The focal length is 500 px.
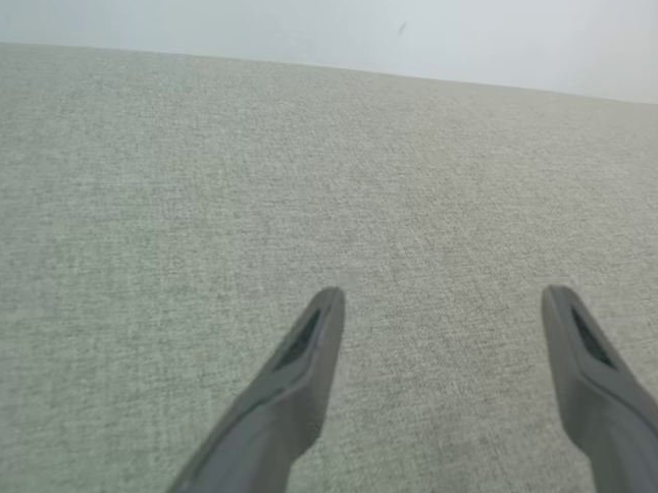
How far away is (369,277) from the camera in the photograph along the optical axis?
16.8cm

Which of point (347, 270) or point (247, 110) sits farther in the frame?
point (247, 110)

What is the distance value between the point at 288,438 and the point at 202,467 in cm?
1.5

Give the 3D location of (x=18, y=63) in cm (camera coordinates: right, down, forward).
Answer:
(-15.1, -9.0, 27.2)

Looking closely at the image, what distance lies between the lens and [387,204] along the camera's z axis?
0.673 ft

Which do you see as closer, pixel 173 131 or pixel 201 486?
pixel 201 486

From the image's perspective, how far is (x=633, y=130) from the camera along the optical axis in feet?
1.117

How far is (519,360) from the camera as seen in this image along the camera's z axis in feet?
0.487

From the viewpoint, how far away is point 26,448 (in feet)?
0.376

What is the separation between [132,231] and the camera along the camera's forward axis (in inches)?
6.68

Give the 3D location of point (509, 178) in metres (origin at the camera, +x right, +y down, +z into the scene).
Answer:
(0.091, -0.035, 0.243)

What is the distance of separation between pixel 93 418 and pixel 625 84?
661 millimetres

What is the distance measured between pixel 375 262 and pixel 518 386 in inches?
2.52

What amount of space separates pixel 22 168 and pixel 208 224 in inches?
2.63

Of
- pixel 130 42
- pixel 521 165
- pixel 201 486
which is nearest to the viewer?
pixel 201 486

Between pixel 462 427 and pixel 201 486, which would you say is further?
pixel 462 427

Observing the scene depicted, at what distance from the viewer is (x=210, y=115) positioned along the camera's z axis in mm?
247

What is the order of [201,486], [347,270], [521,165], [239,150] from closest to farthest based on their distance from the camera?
1. [201,486]
2. [347,270]
3. [239,150]
4. [521,165]

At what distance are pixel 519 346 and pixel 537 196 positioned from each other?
10.7 centimetres

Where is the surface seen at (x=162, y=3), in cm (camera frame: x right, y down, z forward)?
(-13.6, -20.1, 44.2)

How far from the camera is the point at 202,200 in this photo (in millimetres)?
187

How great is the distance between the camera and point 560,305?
8.7cm

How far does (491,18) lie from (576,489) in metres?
0.493
